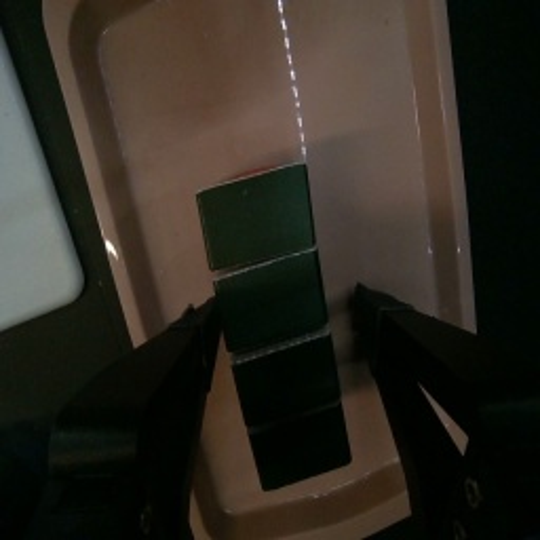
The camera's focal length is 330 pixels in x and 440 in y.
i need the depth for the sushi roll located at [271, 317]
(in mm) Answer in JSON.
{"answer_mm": 120}
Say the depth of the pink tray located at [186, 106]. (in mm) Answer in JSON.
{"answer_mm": 139}
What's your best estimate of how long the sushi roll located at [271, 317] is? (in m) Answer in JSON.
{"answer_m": 0.036}
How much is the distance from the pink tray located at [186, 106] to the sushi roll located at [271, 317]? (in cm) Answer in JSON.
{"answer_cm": 7.6}
